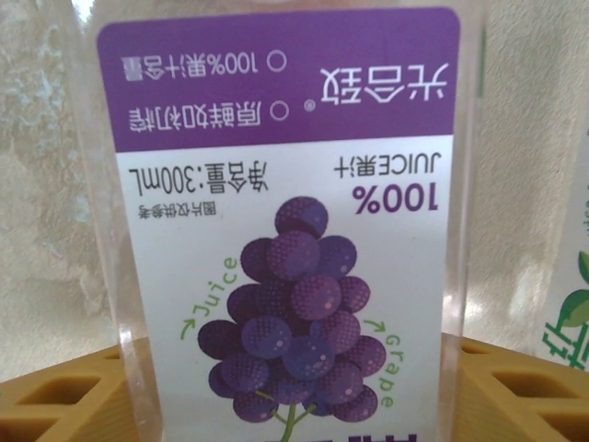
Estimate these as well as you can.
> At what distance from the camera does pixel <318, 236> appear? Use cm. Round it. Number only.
6
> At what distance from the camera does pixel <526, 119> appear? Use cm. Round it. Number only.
10
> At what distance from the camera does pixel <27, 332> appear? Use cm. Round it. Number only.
11
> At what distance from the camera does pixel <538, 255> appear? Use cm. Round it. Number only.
11
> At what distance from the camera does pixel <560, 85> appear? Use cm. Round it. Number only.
9
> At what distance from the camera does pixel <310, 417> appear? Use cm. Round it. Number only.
6
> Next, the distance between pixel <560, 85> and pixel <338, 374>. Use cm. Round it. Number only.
9
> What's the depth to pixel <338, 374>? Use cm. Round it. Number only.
6
